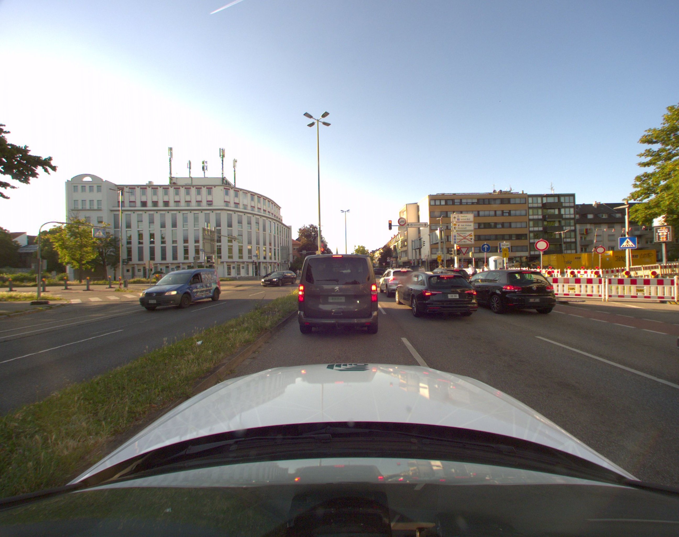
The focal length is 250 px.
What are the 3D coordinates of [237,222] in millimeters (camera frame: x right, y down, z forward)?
(-25147, -10380, 59681)

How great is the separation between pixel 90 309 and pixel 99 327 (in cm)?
871

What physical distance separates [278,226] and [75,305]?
59.5m

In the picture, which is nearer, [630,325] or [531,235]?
[630,325]

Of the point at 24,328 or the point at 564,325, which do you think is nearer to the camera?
the point at 564,325

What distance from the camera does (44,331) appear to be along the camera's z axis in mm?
7599

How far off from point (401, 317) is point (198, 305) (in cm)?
979

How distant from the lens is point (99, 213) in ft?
178

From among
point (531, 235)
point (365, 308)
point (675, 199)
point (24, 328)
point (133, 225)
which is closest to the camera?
point (365, 308)

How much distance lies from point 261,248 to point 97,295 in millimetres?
41757

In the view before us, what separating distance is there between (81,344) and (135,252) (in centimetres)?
6436

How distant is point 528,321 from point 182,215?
218ft

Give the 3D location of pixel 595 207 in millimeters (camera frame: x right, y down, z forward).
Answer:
(64838, -15283, 65641)

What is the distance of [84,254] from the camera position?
37.7 m

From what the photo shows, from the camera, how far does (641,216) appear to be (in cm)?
1629

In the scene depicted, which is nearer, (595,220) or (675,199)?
(675,199)

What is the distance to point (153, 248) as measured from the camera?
56.0 meters

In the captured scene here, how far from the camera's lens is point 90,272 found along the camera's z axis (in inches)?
2345

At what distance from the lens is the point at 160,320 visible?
8.38 meters

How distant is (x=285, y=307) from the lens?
26.7 feet

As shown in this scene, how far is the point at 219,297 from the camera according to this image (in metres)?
14.5

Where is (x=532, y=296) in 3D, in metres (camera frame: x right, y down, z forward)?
(5.79, 0.88, 7.81)

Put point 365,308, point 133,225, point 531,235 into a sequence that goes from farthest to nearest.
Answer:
1. point 531,235
2. point 133,225
3. point 365,308
